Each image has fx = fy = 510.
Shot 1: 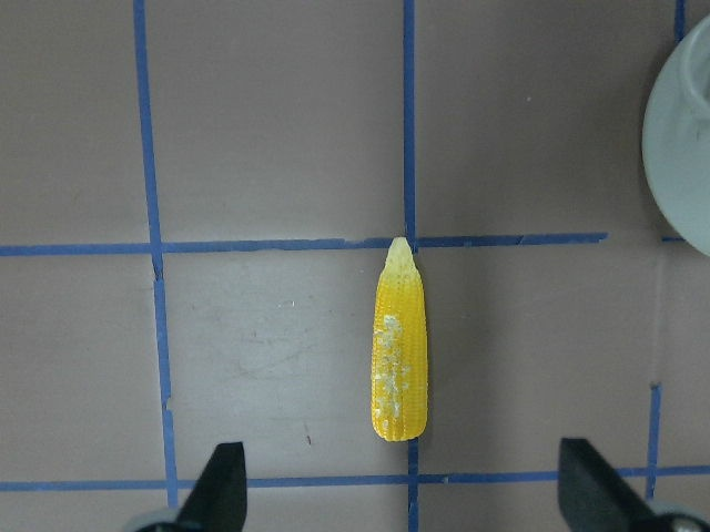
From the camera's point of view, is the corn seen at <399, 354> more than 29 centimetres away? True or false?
True
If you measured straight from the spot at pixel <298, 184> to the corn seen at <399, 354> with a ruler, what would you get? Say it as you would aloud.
Fifteen centimetres
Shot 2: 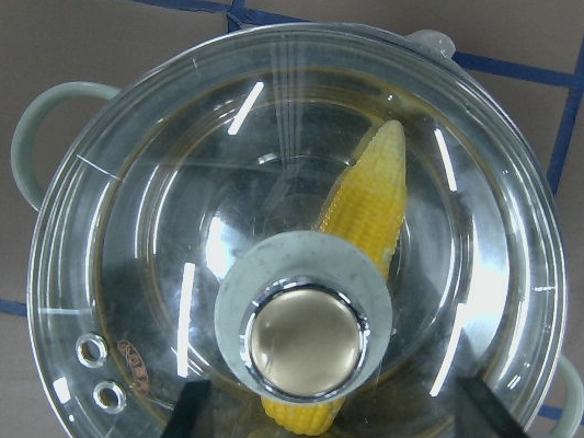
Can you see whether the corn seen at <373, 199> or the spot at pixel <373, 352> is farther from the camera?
The corn seen at <373, 199>
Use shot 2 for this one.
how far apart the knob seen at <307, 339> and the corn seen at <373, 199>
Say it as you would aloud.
Twelve centimetres
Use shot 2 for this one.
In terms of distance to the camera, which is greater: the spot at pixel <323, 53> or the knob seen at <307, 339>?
The spot at pixel <323, 53>
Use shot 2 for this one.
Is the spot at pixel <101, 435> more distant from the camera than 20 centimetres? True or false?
True
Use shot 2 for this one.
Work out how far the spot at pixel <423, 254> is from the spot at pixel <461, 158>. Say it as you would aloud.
Seven centimetres
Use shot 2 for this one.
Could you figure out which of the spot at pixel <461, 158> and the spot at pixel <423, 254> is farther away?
The spot at pixel <423, 254>
